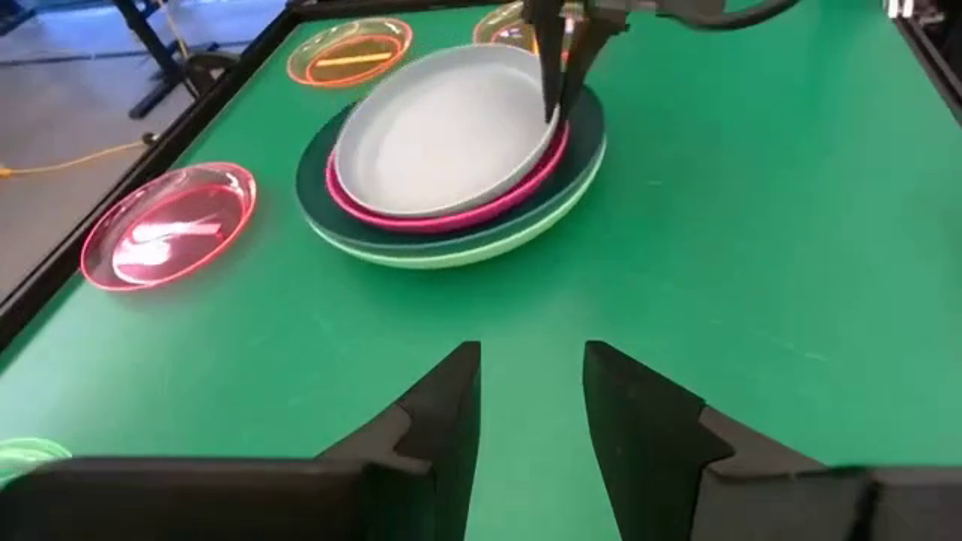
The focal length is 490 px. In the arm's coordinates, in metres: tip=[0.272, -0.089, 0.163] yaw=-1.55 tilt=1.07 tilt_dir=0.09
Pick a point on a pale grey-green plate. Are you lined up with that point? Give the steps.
Pale grey-green plate: pixel (436, 128)
Going straight down, the gripper lands: below the image
Offset right in the image ≈ -0.067 m
Offset up in the image ≈ 0.301 m
Image right, in the arm's axes = (cos(yaw), sin(yaw)) = (cos(-1.55), sin(-1.55)) = (0.021, -1.000)
Image up, in the arm's axes = (-sin(yaw), cos(yaw)) = (1.000, 0.021)
Move = offset right × image right + offset up × image up = -0.067 × (0.021, -1.000) + 0.301 × (1.000, 0.021) = (0.300, 0.073) m
Goal = tip + move = (0.272, -0.089) + (0.300, 0.073) = (0.572, -0.016) m
Length of the move = √(0.300² + 0.073²) = 0.309 m
Lined up (within 0.02 m)? 0.309 ≥ 0.02, so no
